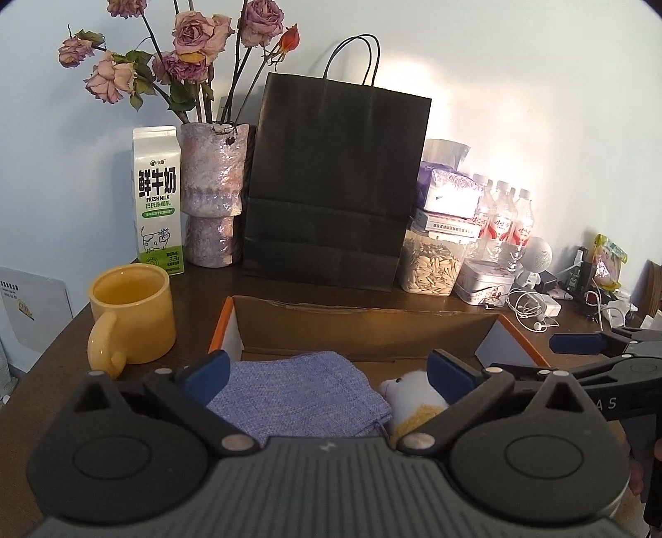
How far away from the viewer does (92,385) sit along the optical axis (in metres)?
0.069

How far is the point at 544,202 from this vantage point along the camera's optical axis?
58.3cm

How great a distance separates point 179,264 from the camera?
0.457 meters

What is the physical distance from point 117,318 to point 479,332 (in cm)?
40.8

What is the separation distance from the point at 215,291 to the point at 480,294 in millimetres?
448

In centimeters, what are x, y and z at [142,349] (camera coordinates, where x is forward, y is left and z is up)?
(27.0, 19.1, -7.5)

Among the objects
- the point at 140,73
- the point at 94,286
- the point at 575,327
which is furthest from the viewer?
the point at 575,327

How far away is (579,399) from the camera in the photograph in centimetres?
6.2

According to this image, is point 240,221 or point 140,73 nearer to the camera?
point 140,73

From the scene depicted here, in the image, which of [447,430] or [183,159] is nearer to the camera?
[447,430]

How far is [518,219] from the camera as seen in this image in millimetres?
554

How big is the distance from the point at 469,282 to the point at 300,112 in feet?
1.323

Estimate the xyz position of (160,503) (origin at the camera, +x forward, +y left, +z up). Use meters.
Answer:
(0.037, 0.029, -0.039)

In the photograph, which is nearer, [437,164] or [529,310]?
[437,164]

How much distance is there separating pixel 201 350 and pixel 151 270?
0.108 m

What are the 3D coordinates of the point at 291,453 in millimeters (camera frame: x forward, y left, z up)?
(55, 7, -36)

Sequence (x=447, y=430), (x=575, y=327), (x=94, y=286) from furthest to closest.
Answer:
(x=575, y=327) > (x=94, y=286) > (x=447, y=430)

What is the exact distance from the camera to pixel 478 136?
0.519 metres

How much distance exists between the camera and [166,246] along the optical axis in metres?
0.427

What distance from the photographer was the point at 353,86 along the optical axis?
0.398 m

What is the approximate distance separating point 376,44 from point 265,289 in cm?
47.7

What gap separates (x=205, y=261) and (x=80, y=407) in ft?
1.500

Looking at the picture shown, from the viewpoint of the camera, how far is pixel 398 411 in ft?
0.762
